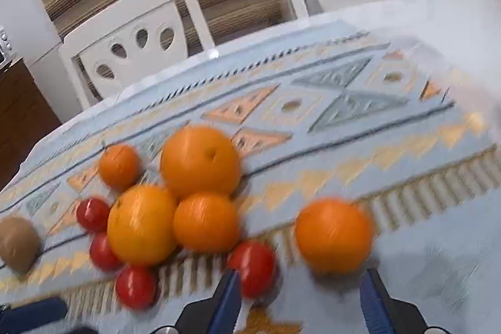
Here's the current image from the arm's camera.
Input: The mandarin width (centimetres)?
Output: 4.0 cm
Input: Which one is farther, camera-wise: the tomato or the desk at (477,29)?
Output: The desk
